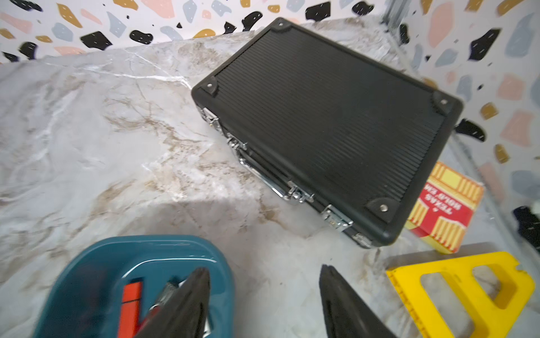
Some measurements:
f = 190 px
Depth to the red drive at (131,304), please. 20.5 cm, roughly.
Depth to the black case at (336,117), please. 22.8 cm, roughly.
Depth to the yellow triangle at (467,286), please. 19.1 cm, roughly.
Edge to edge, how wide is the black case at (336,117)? Something like 28.9 cm.
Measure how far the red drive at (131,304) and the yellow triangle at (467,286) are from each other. ~35.1 cm
